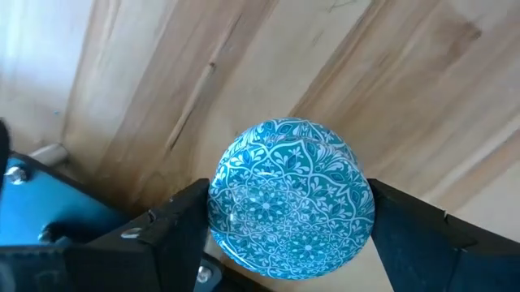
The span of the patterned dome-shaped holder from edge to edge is 5.8 cm.
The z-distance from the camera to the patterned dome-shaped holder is 9.2 cm.
